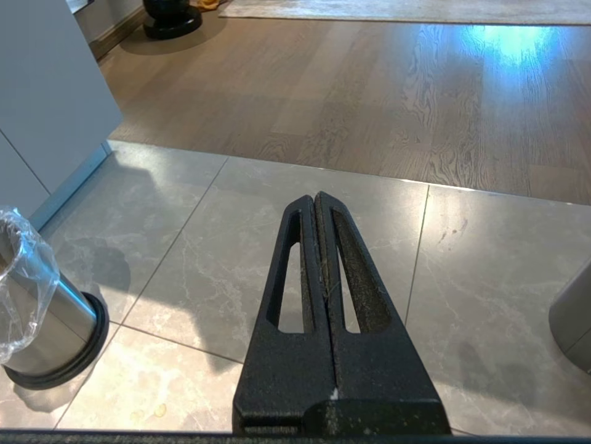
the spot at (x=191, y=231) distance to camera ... 101.7 cm
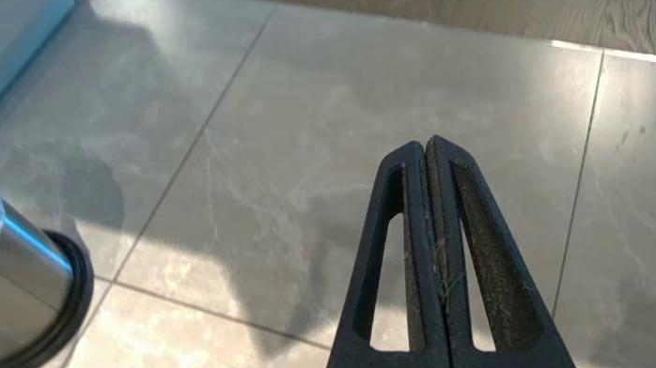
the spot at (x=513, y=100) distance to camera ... 91.9 cm
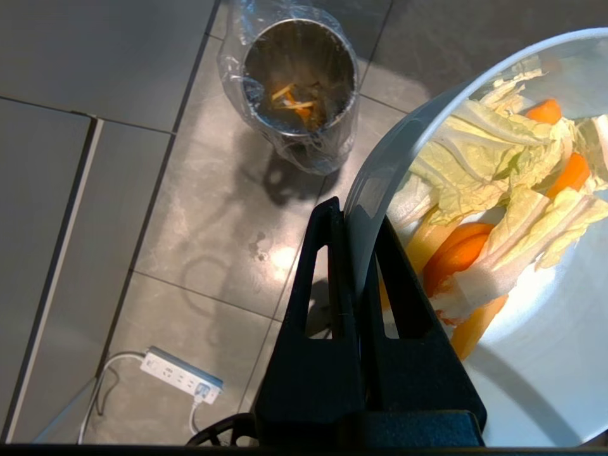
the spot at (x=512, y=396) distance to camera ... 16.3 cm
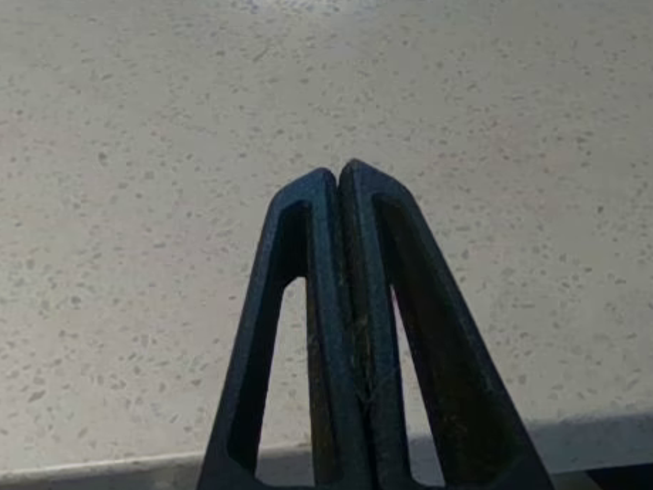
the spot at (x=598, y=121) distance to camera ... 38.0 cm
